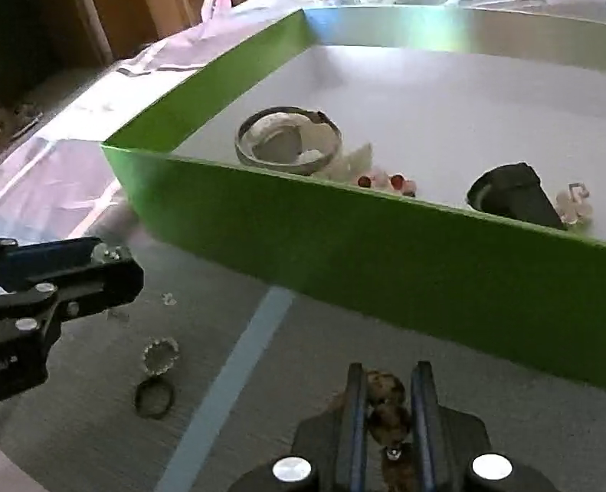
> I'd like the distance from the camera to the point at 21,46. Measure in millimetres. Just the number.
3771
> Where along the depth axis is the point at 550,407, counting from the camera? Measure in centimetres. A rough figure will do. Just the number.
15
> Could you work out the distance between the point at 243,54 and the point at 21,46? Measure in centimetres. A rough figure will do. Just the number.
482
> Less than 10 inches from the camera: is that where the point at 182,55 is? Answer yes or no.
no
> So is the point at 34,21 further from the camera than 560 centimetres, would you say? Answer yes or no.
no
